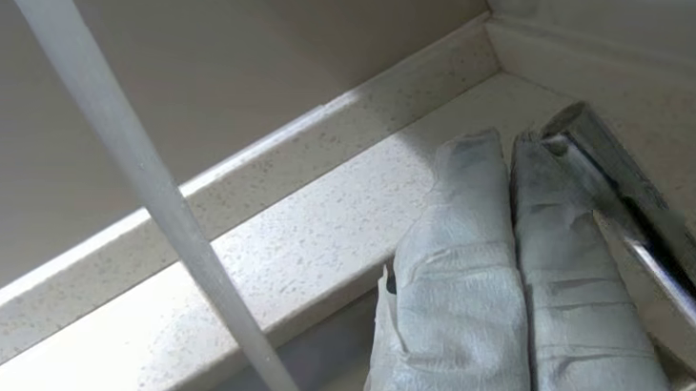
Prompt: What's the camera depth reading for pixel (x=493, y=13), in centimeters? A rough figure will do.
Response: about 49 cm

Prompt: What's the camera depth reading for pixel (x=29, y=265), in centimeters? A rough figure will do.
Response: about 49 cm

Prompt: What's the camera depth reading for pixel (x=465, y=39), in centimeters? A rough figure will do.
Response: about 49 cm

